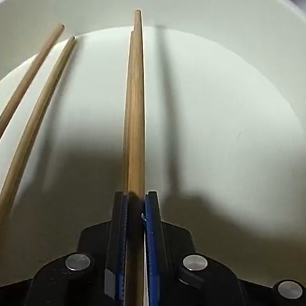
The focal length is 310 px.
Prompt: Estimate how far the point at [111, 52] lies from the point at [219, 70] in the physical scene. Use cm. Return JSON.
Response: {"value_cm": 7.9}

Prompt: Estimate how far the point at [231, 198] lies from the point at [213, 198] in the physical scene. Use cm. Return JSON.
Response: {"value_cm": 1.0}

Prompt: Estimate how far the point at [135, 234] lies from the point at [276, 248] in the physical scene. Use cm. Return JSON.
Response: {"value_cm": 7.8}

